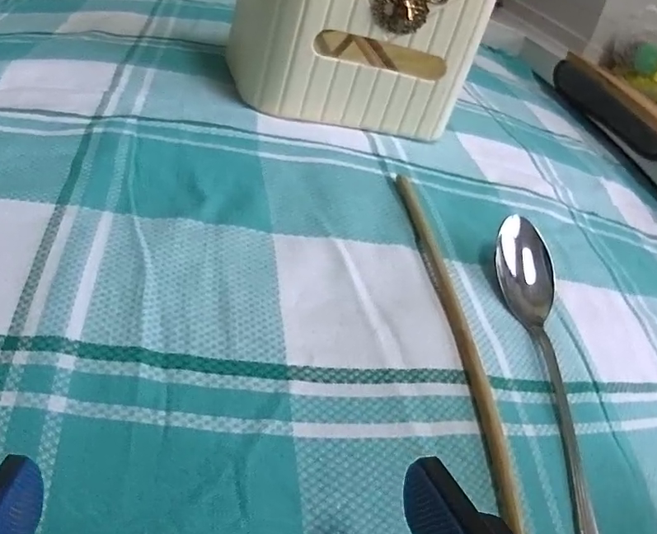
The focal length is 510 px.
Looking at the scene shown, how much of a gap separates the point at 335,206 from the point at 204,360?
0.122m

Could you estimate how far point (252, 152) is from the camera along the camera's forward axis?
27.6 centimetres

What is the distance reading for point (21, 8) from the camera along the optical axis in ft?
1.340

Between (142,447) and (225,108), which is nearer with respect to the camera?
(142,447)

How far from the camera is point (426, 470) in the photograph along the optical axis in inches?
4.29

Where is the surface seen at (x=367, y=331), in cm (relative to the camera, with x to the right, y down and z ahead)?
(1.5, 2.5, 19.7)

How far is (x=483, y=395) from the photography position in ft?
0.616

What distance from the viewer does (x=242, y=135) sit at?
28.8 cm

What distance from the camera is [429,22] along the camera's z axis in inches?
11.86

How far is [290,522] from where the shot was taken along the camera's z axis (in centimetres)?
13.0

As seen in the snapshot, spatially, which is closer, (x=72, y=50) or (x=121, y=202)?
(x=121, y=202)

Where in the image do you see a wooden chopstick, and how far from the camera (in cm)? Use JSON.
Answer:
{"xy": [465, 339], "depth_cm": 20.8}

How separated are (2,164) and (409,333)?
205 mm

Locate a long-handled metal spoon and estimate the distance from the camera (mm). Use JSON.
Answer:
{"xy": [541, 347], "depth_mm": 229}

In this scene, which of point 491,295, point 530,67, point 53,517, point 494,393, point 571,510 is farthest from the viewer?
point 530,67

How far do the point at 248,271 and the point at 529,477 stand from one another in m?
0.137

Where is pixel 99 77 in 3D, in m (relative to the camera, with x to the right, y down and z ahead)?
(-0.149, -0.135, 0.306)

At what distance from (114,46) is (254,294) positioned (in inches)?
11.32

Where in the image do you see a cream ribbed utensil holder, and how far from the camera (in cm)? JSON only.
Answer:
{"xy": [355, 39], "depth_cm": 30.0}

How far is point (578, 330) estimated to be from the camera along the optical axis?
252 millimetres
